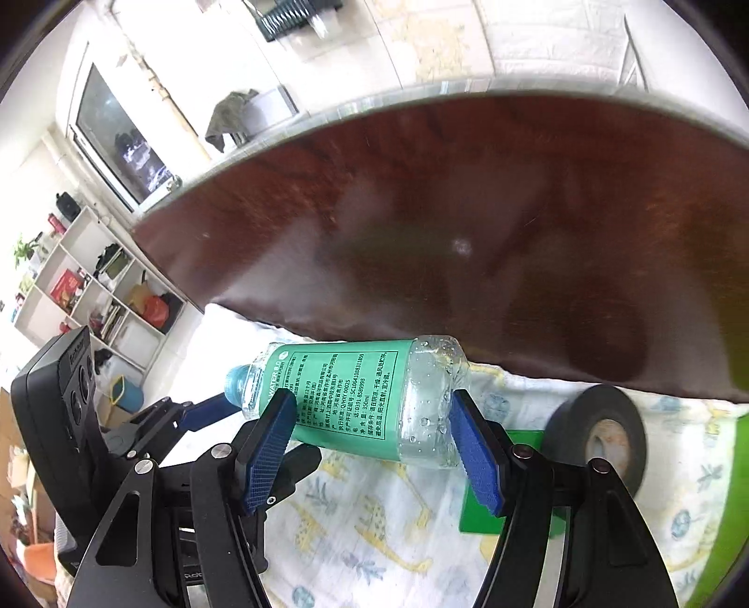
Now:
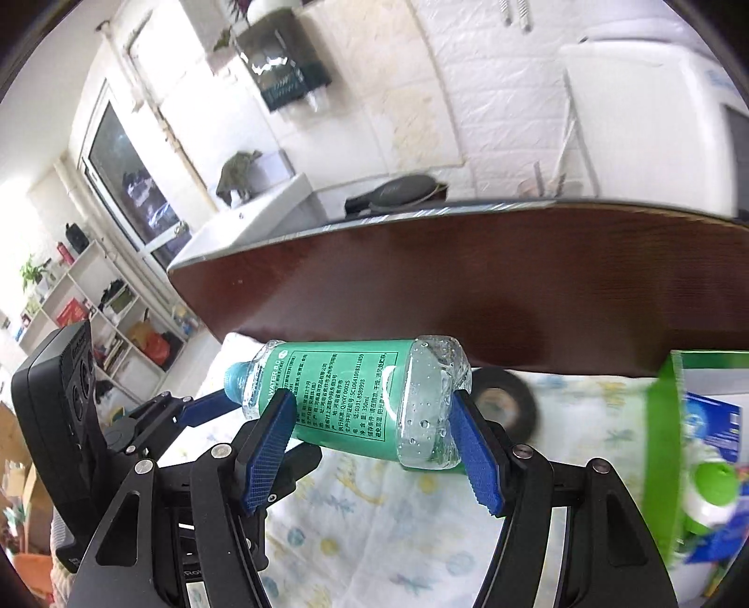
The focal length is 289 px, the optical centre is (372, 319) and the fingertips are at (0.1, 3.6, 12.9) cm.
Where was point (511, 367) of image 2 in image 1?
[618, 384]
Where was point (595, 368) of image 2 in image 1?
[701, 390]
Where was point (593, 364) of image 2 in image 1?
[697, 384]
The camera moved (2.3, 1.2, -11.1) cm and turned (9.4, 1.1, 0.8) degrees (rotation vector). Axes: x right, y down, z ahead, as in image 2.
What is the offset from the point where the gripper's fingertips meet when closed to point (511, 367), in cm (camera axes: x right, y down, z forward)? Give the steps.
Same point in image 1: (618, 384)
Lens distortion: too large to triangulate
Depth: about 22.2 cm
Right of the camera: about 11.8 cm
Down from the camera: about 4.1 cm
From the fingertips = (right, down, depth) - fingertips = (11.8, 4.1, 22.2) - (0.1, 3.6, 12.9) = (11.7, 0.5, 9.3) cm
Between the fingers? no
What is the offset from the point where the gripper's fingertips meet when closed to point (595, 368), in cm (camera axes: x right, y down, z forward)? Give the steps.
Same point in image 1: (701, 390)
Lens distortion: too large to triangulate
Depth: about 18.1 cm
Right of the camera: about 18.2 cm
Down from the camera: about 4.0 cm
From the fingertips = (right, down, depth) - fingertips = (18.2, 4.0, 18.1) - (0.1, 3.6, 12.9) = (18.1, 0.4, 5.2) cm
Between the fingers? no
